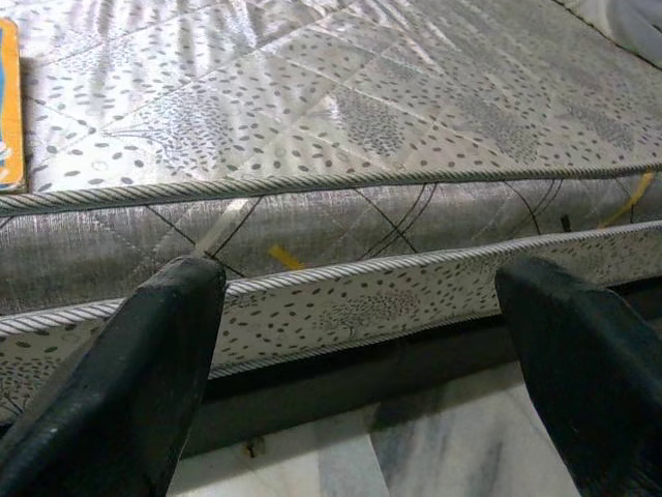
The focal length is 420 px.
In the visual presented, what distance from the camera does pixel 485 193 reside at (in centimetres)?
35.7

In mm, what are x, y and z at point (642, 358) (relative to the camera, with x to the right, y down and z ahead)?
(45, 17, 60)

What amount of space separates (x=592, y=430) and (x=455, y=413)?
0.670 metres

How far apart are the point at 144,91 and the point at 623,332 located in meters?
0.363

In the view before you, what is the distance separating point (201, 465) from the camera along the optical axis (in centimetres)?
53.5

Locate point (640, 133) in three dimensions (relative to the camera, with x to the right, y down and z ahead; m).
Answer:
(0.367, -0.130, 0.498)

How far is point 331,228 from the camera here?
309 mm

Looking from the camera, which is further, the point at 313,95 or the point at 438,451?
the point at 438,451

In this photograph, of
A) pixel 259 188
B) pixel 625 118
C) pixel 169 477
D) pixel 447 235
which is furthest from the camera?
pixel 625 118

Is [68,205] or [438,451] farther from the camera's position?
[438,451]

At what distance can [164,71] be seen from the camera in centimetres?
36.3

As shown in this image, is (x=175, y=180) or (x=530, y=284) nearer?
(x=530, y=284)

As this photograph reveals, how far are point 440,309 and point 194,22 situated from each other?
15.58 inches

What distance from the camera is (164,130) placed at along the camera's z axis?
0.309 meters

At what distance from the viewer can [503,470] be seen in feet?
2.069

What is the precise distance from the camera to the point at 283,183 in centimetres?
29.5

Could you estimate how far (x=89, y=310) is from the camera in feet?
0.870

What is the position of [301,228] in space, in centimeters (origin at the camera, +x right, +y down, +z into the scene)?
(-2.1, -1.0, 29.9)

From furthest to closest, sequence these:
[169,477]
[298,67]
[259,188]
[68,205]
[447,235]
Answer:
1. [298,67]
2. [447,235]
3. [259,188]
4. [68,205]
5. [169,477]

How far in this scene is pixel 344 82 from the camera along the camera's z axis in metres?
0.418

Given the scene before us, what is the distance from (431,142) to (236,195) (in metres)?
0.191

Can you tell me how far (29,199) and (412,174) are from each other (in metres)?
0.255
